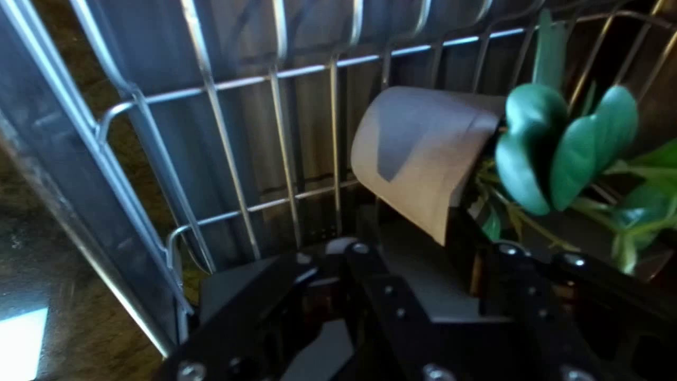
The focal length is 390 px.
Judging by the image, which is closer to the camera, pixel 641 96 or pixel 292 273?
pixel 292 273

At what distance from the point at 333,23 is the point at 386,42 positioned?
0.032 meters

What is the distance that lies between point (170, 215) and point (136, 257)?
2.58 inches

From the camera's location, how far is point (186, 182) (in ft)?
0.732

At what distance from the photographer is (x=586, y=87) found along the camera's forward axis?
0.907ft

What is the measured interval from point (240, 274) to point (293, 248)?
0.043m

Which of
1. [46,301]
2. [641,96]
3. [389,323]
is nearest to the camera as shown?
[389,323]

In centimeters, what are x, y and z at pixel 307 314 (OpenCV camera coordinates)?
(-1.0, 3.7, 11.8)

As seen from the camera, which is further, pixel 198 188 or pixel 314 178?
pixel 314 178

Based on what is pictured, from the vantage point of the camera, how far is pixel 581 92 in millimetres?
278

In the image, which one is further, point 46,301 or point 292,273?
point 46,301

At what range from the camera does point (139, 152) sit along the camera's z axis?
0.199 m

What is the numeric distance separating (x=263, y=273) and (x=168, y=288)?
12.6 cm

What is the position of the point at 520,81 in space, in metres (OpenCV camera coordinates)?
(0.118, -0.072, 0.254)

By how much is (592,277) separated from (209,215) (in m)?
0.202

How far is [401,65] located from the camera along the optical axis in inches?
8.68

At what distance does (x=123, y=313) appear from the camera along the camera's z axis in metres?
0.343

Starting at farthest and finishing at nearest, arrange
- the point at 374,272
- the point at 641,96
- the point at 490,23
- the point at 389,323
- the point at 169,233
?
the point at 641,96
the point at 169,233
the point at 490,23
the point at 374,272
the point at 389,323

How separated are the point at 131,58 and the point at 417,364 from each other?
16.9 centimetres

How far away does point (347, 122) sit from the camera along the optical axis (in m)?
0.235

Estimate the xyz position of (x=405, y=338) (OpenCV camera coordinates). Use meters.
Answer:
(0.013, 0.030, 0.078)

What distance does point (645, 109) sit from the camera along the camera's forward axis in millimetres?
276

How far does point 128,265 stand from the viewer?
157 millimetres
